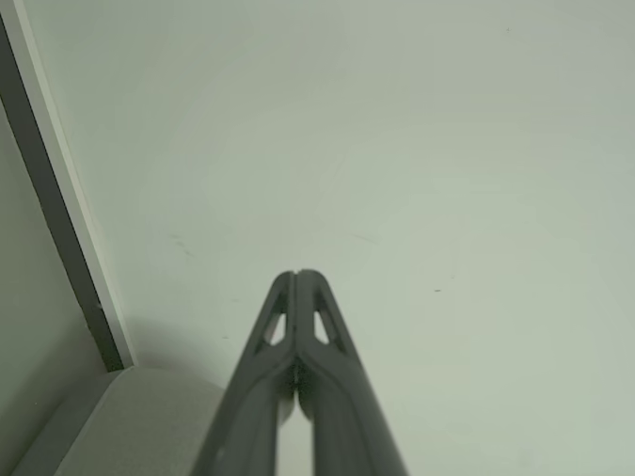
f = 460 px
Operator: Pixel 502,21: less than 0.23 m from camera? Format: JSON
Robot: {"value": false}
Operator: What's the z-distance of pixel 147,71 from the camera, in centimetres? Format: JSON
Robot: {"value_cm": 55.2}
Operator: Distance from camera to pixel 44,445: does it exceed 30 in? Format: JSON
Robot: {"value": false}
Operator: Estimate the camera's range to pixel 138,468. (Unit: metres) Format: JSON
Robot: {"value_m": 0.554}
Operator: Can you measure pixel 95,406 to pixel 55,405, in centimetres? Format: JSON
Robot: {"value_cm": 15.7}
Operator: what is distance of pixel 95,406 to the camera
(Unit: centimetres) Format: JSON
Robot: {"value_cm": 61.3}
